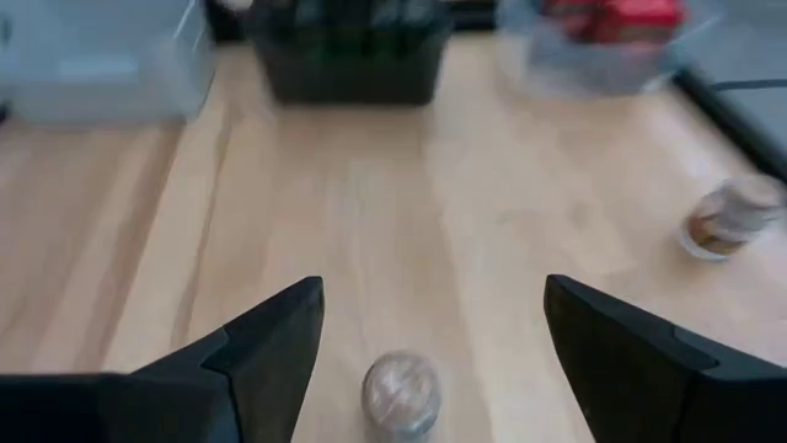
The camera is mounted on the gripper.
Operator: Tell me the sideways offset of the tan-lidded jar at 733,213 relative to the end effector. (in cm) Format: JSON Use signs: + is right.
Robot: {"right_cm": 22.5}
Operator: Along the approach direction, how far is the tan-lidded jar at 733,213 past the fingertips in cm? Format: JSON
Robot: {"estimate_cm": 16.3}
